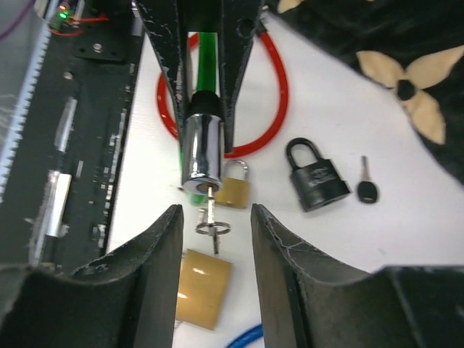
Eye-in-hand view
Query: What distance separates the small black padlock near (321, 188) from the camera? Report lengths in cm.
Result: Maybe 34.9 centimeters.
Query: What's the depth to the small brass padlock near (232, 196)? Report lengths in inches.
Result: Maybe 13.8 inches.
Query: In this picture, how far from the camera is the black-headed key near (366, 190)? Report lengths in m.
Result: 0.378 meters, roughly.
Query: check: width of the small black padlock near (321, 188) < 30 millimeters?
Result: nope
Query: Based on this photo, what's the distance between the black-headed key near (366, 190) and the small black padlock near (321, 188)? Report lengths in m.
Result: It's about 0.070 meters.
